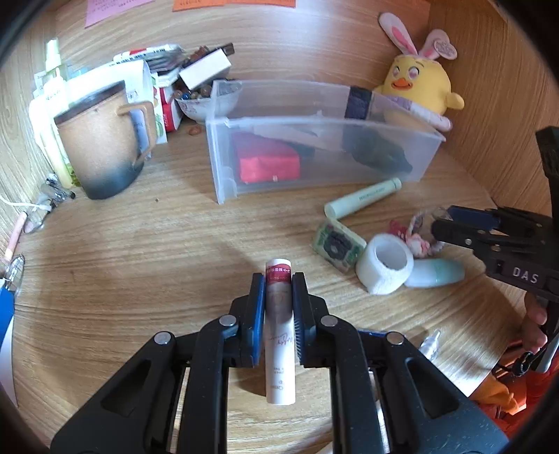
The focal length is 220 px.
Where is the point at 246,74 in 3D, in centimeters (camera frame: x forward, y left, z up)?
(31.5, 5.9, 27.4)

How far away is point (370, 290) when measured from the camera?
0.447 feet

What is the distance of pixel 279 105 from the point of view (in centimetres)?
27.4

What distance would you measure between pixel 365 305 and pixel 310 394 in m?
0.070

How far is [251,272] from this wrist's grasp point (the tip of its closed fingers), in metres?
0.025

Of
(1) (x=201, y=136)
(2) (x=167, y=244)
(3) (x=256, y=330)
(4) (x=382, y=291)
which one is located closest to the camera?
(3) (x=256, y=330)

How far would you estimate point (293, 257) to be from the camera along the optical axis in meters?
0.156

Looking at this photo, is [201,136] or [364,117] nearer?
[364,117]

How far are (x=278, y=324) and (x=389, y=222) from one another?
0.147 metres

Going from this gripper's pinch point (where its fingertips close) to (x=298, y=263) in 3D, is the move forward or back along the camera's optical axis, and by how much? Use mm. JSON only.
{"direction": "forward", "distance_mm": 22}

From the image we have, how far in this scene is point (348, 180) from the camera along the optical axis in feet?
0.698

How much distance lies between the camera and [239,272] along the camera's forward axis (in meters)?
0.145

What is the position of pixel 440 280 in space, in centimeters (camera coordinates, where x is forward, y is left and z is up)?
(13.3, -12.9, -4.4)

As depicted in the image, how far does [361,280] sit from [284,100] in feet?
0.845

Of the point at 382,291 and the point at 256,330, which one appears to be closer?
the point at 256,330

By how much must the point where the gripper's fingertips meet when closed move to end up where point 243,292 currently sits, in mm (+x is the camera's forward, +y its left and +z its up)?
(5, 23, -9)

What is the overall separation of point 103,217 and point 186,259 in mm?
118

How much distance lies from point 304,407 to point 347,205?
0.509 feet

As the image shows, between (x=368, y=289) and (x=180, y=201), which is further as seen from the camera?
(x=180, y=201)

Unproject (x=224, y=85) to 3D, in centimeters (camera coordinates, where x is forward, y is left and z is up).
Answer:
(23.5, 7.4, 18.7)

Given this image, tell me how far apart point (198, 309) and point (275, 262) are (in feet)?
0.199

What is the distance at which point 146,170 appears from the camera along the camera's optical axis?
21.9 centimetres

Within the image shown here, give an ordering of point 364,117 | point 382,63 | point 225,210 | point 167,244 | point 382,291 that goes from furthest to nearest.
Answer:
point 382,63
point 364,117
point 225,210
point 167,244
point 382,291

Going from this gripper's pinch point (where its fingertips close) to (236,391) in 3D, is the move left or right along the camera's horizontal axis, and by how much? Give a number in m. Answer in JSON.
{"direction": "left", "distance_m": 0.024}

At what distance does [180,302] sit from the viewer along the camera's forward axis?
0.125 m

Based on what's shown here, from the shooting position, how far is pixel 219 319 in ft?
0.248

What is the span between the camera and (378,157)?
193 mm
